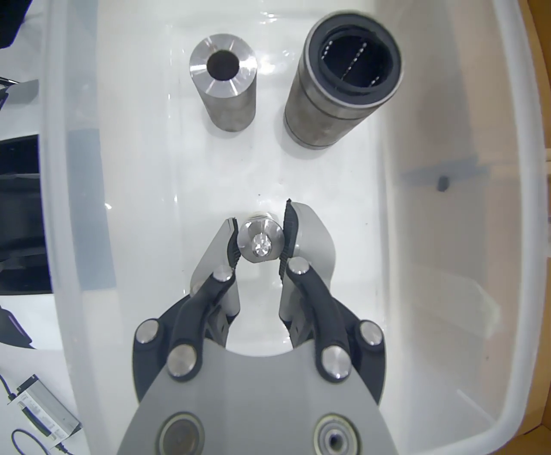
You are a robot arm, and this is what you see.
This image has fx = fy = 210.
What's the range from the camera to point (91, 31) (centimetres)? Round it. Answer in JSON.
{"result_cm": 15}
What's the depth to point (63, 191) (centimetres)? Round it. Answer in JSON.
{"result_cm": 7}
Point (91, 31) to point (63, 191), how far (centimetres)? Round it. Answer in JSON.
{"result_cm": 18}
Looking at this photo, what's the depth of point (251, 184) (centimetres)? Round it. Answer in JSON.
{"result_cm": 17}
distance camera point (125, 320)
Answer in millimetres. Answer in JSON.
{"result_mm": 164}
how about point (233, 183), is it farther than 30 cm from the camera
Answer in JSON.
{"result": false}
